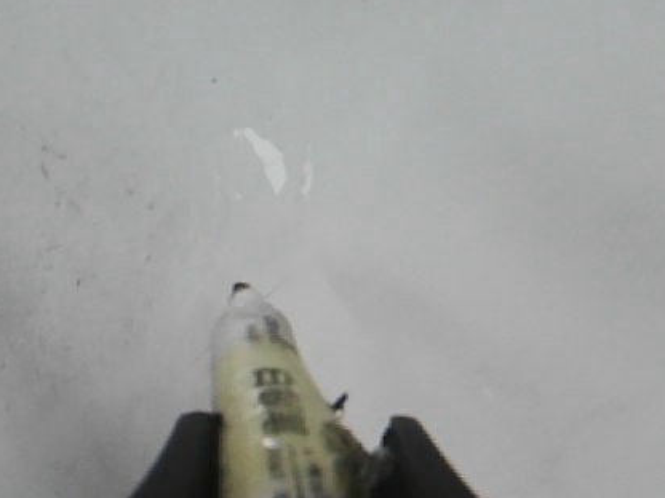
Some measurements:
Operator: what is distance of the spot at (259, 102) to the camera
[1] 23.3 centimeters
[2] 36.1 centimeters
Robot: 1
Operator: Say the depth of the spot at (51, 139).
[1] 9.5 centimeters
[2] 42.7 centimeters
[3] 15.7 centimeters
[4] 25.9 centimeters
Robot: 4
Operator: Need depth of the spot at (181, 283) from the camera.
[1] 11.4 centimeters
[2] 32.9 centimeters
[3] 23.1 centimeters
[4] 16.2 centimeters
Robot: 3
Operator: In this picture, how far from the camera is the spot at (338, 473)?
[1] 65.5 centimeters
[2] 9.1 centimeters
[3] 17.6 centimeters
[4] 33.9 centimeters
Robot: 2
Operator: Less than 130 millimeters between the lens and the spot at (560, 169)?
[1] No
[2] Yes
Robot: 1
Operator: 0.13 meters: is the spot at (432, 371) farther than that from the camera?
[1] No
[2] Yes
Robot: 2
